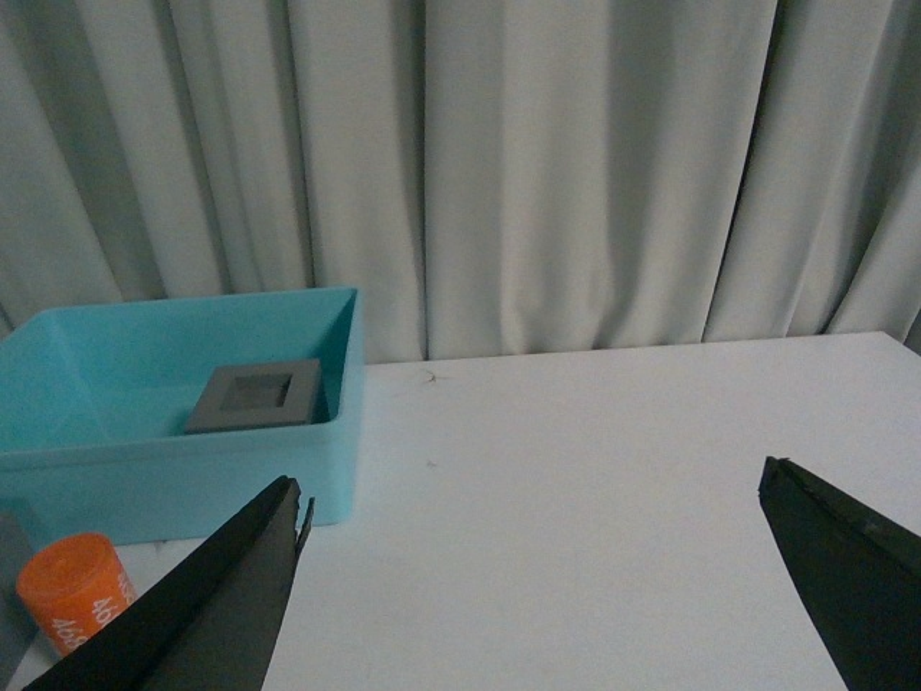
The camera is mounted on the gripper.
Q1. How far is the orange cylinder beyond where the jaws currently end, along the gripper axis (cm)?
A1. The orange cylinder is 12.2 cm ahead.

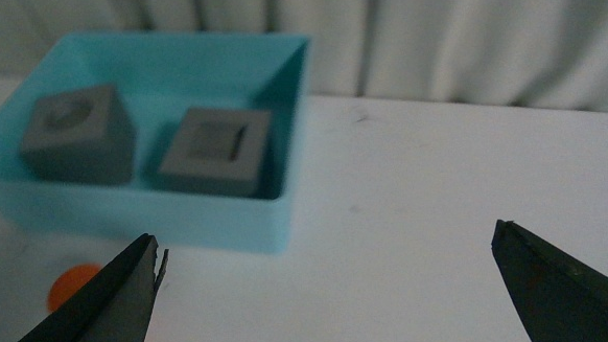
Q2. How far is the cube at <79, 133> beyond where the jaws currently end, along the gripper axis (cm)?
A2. The cube at <79, 133> is 28.4 cm ahead.

